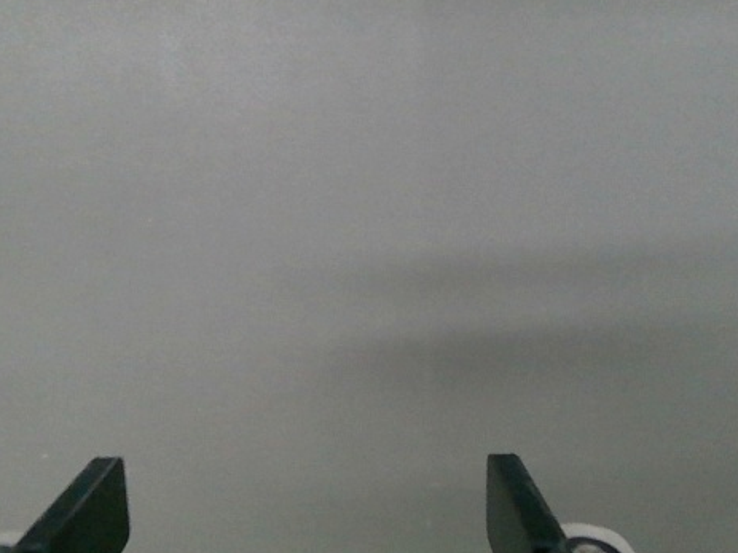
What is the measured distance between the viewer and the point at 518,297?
0.577 meters

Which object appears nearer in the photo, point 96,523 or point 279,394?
point 96,523

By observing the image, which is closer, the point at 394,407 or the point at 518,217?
the point at 518,217

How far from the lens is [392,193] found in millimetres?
549

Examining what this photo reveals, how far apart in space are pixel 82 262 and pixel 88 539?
0.474 m

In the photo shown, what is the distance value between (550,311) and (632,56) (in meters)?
0.234

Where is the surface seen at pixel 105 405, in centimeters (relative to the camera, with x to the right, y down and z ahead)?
(-25.2, 12.4, 58.3)

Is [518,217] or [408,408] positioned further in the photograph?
[408,408]

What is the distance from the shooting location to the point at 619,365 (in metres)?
0.597

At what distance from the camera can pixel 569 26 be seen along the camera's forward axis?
52.3cm

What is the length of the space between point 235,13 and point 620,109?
0.342m

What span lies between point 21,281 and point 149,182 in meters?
0.152

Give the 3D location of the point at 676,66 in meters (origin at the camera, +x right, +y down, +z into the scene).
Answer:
(0.265, -0.182, 0.534)

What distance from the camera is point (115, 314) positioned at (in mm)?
563

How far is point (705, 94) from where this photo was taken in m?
0.541

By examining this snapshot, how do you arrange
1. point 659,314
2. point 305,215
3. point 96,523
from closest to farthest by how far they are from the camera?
point 96,523
point 305,215
point 659,314

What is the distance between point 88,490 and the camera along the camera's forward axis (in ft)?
0.427

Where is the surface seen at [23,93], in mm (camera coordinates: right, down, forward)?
(-298, -158, 514)

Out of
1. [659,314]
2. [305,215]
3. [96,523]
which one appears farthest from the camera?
[659,314]

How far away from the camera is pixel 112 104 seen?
20.48 inches

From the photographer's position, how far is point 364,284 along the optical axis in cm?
56.7

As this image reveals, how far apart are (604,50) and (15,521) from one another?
714 millimetres

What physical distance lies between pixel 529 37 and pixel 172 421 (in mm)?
477
